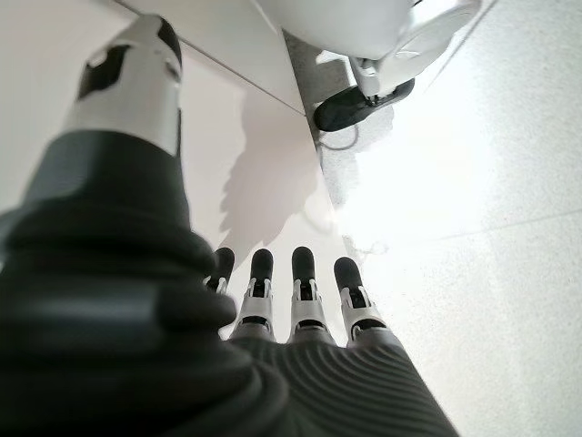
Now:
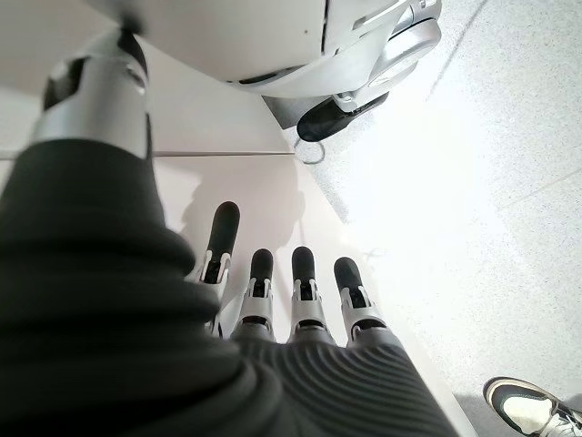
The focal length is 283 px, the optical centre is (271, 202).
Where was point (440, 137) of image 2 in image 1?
[455, 140]
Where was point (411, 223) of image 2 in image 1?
[399, 220]
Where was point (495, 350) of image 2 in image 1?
[443, 363]
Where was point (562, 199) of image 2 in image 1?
[557, 235]
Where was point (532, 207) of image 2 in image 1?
[524, 234]
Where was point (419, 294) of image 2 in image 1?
[386, 291]
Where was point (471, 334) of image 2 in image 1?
[425, 342]
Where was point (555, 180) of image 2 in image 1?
[556, 214]
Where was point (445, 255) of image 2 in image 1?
[423, 260]
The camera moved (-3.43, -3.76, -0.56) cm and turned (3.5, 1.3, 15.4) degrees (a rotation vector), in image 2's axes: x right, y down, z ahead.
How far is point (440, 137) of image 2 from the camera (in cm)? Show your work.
In image 1: (455, 140)
Lens distortion: too large to triangulate
Depth: about 52.3 cm
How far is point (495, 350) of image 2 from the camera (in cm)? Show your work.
In image 1: (443, 363)
Lens distortion: too large to triangulate
Depth: about 56.8 cm
